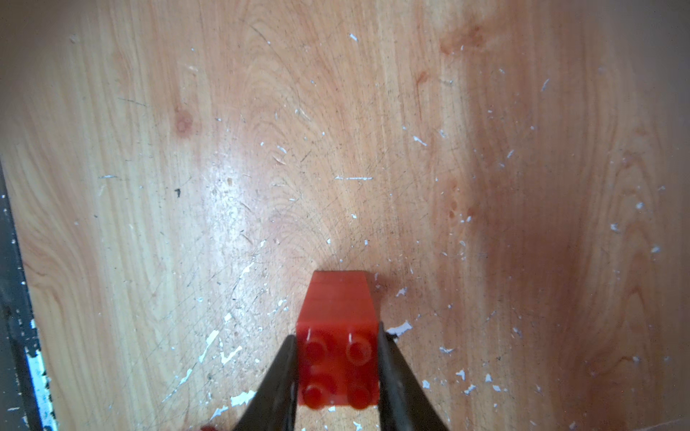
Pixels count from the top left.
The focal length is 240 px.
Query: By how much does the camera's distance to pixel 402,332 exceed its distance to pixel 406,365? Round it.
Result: ~7 centimeters
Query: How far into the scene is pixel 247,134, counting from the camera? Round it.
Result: ~14 centimeters
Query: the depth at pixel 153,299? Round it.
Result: ~15 centimeters
